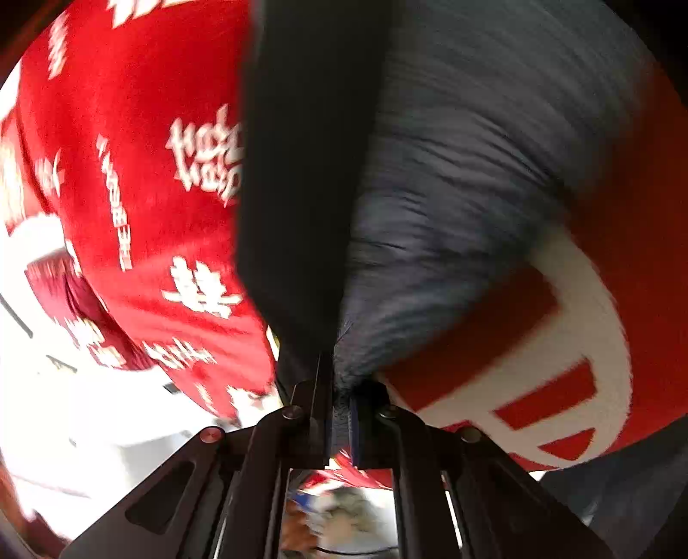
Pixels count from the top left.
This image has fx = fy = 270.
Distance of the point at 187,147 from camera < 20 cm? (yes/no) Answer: no
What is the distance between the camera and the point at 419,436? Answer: About 6.5 cm from the camera.
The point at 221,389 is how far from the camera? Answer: It's 112.7 cm away.
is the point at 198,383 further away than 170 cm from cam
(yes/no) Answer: no
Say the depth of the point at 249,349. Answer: Maybe 79.3 cm.
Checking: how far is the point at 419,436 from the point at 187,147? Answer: 46.8 cm or so.
